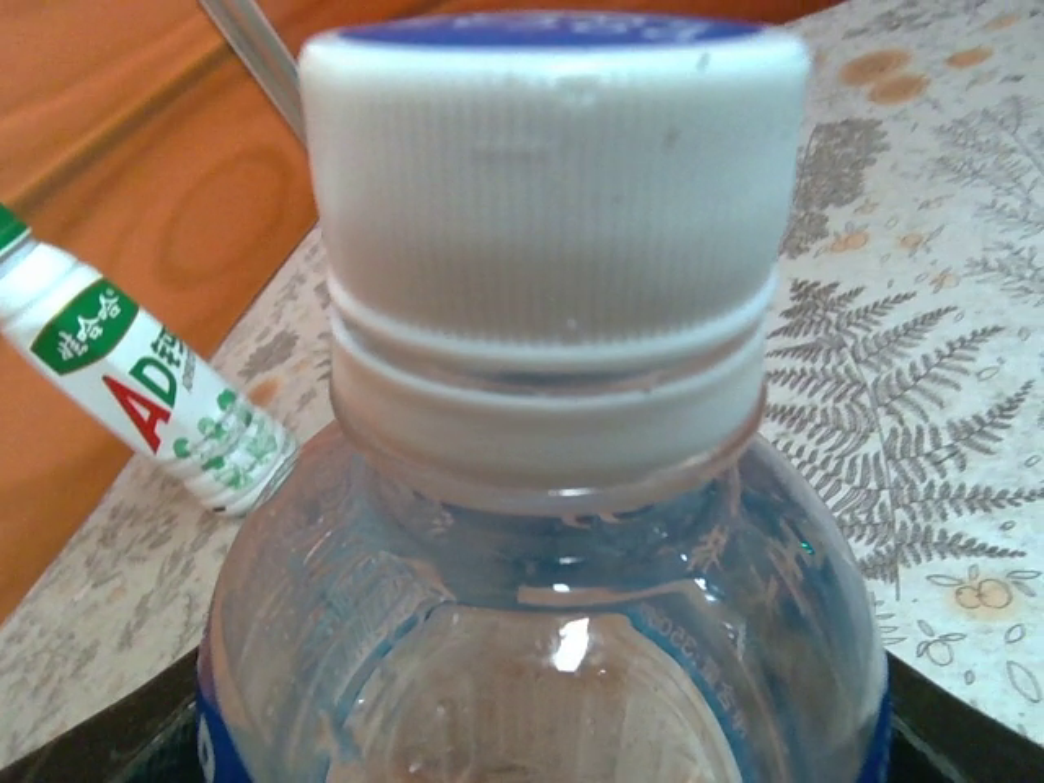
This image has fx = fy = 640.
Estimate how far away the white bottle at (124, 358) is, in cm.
32.0
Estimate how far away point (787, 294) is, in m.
0.302
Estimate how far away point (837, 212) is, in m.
0.325
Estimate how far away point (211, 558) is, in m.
0.373
